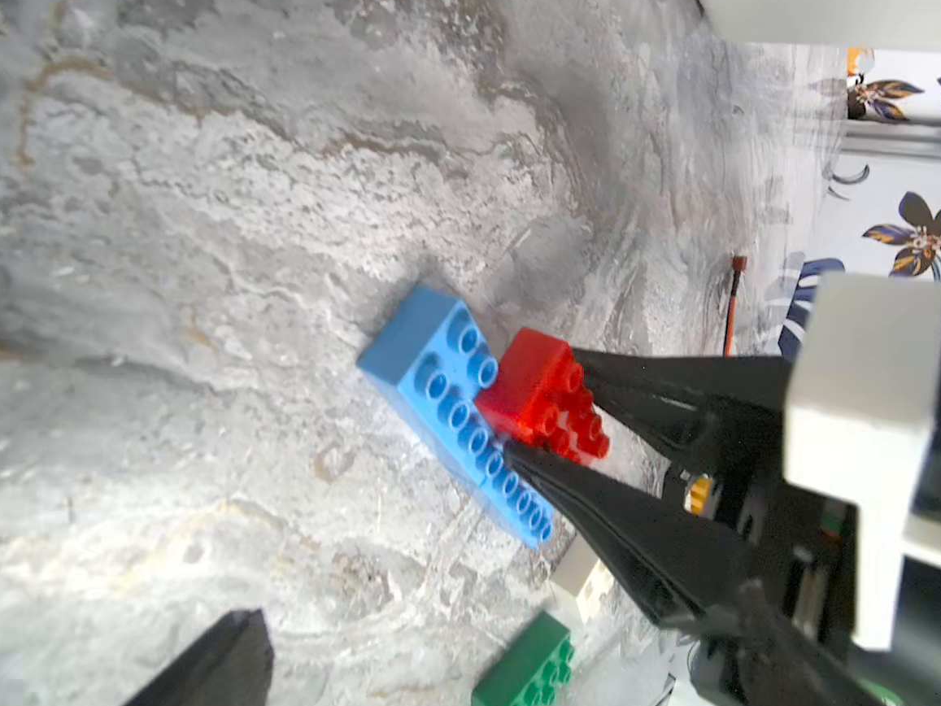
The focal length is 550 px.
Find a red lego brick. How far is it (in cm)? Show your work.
Pixel: (536, 406)
Edge pixels: (533, 445), (571, 352)
Size in pixels = sqrt((571 - 533)^2 + (445 - 352)^2) = 100 px
Actual size ≈ 3.3 cm
Distance = focal length * actual size / size in pixels = 550 * 3.3 / 100 = 18.1 cm
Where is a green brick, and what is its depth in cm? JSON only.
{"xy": [514, 694], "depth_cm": 27.0}
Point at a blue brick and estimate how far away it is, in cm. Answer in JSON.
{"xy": [428, 362], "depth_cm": 15.6}
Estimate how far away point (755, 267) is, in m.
0.50
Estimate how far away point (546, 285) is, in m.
0.23
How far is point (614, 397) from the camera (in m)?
0.22
